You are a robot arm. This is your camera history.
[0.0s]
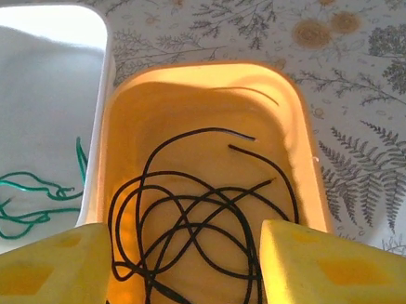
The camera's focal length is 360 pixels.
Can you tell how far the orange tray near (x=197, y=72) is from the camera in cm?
31.6 centimetres
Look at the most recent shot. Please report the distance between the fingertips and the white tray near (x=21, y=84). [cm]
34.9 centimetres
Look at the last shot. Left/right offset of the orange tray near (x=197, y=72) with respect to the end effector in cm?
1.5 centimetres right
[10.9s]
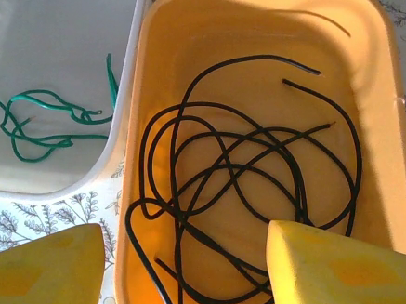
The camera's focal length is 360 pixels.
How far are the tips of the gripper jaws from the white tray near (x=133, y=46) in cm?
16.9 centimetres
